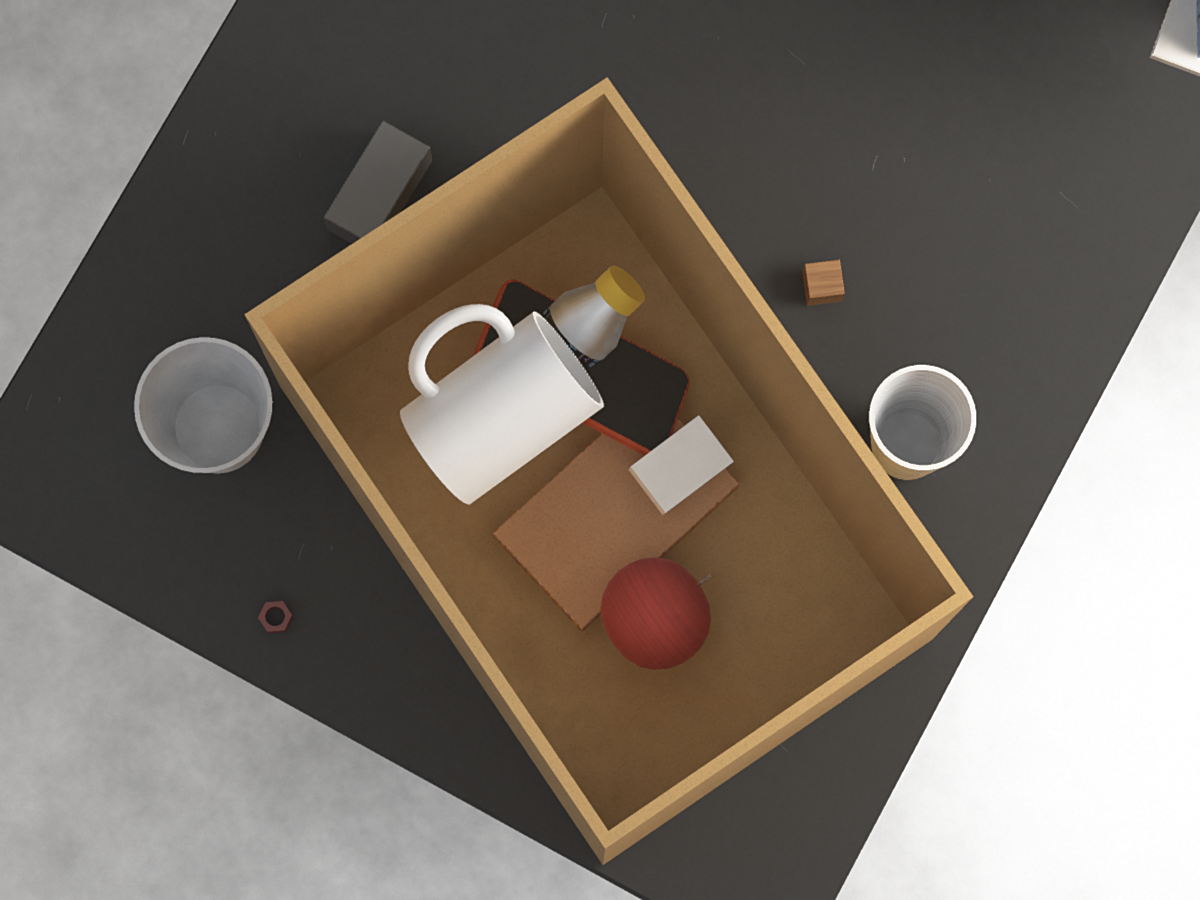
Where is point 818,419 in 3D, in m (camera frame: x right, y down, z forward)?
(0.132, -0.018, 1.878)

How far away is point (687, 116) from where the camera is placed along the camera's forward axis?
2.093 m

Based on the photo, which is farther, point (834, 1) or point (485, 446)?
point (834, 1)

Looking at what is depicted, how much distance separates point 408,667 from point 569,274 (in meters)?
0.282

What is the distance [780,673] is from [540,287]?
302 millimetres

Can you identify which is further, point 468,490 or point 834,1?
point 834,1

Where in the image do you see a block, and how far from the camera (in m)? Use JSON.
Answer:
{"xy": [823, 282], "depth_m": 2.049}

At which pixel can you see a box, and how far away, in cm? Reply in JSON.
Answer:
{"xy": [378, 183], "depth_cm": 204.7}

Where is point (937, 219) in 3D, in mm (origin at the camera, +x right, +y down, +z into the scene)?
(226, -154, 2081)

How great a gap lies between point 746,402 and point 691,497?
0.079 m

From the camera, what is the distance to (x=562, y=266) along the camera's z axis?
2071mm

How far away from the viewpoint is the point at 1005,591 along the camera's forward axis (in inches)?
109.09

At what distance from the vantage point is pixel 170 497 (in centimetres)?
204.6

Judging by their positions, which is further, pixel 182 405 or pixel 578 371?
pixel 182 405

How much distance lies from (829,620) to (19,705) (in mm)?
984

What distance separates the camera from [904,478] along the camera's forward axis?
6.691 ft

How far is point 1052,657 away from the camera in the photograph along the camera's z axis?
2761 millimetres

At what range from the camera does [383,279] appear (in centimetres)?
194.1

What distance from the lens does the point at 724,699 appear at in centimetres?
202.1
